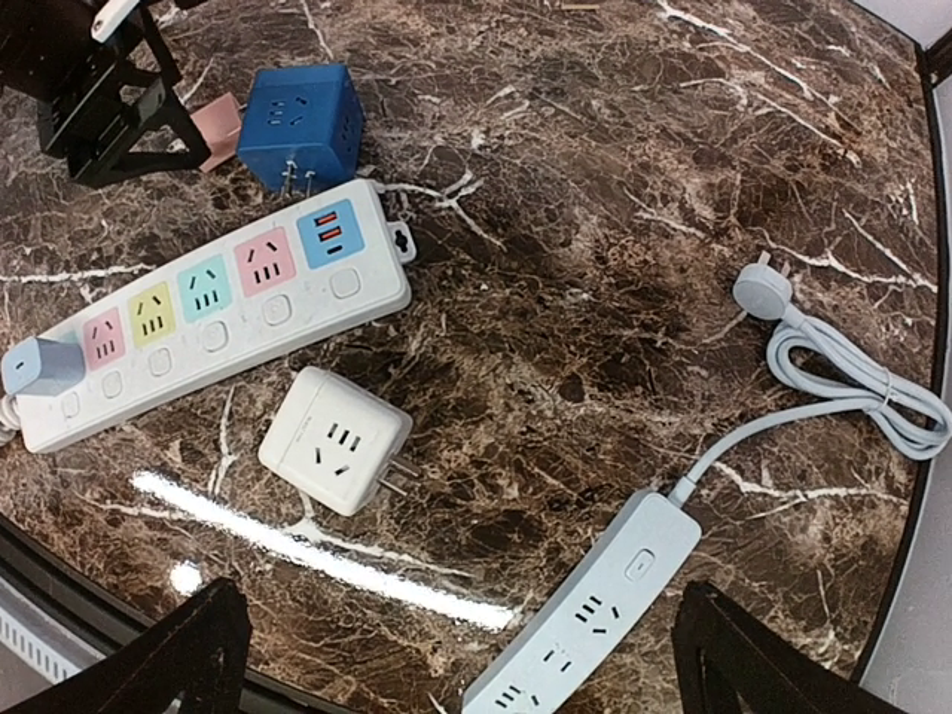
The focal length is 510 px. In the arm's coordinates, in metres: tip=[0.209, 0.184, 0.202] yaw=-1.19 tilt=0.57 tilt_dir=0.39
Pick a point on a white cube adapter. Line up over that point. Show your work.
White cube adapter: pixel (336, 439)
Going straight down, the gripper lands at: (469, 491)
Offset right in the picture ~ -0.062 m
Offset up in the picture ~ 0.033 m
Picture right, in the arm's axes = (cos(yaw), sin(yaw)) = (cos(-1.19), sin(-1.19)) = (0.372, -0.928)
Picture up, in the arm's axes = (-sin(yaw), cos(yaw)) = (0.928, 0.372)
Move = offset right * picture right + offset up * picture up = -0.062 * (0.372, -0.928) + 0.033 * (0.928, 0.372) = (0.008, 0.070) m
Target = tip + move = (0.209, 0.184) + (0.008, 0.070) = (0.217, 0.254) m
Length of the move = sqrt(0.008**2 + 0.070**2) = 0.070 m
Already lined up (within 0.02 m)? 0.070 >= 0.02, so no
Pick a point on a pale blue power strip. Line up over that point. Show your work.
Pale blue power strip: pixel (588, 625)
Going straight down, the gripper lands at: (469, 491)
Offset right in the picture ~ 0.065 m
Offset up in the picture ~ -0.074 m
Picture right, in the arm's axes = (cos(yaw), sin(yaw)) = (cos(-1.19), sin(-1.19)) = (0.372, -0.928)
Picture up, in the arm's axes = (-sin(yaw), cos(yaw)) = (0.928, 0.372)
Move = offset right * picture right + offset up * picture up = 0.065 * (0.372, -0.928) + (-0.074) * (0.928, 0.372) = (-0.044, -0.088) m
Target = tip + move = (0.209, 0.184) + (-0.044, -0.088) = (0.165, 0.096) m
Length of the move = sqrt((-0.044)**2 + (-0.088)**2) = 0.098 m
Already lined up (within 0.02 m)? 0.098 >= 0.02, so no
